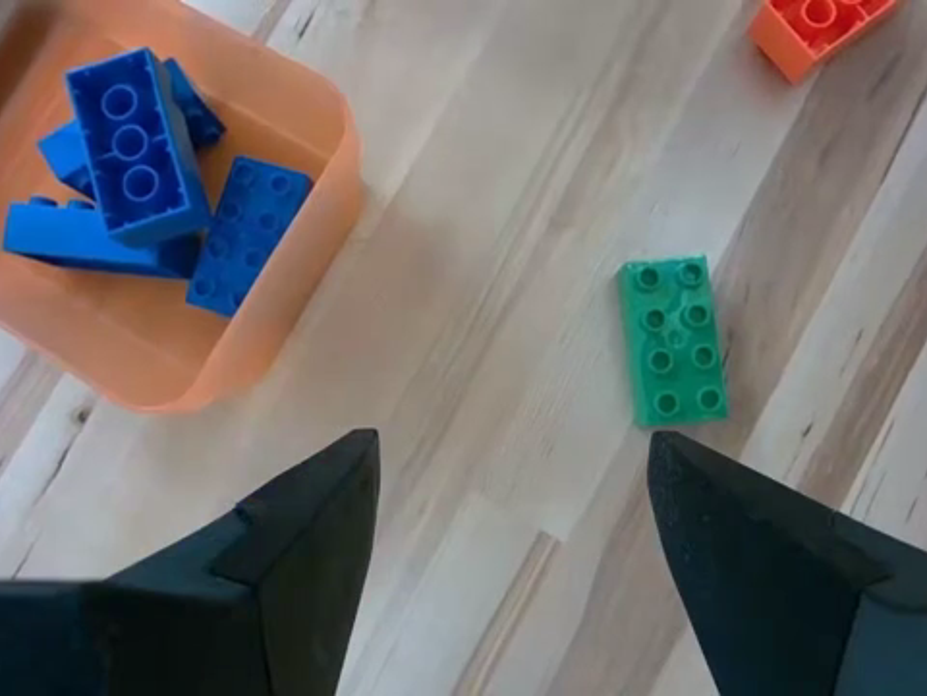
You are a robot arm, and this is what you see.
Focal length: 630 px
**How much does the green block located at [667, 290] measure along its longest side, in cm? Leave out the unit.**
6.1

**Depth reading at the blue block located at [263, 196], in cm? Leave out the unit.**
24.9

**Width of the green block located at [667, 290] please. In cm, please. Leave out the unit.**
3.3

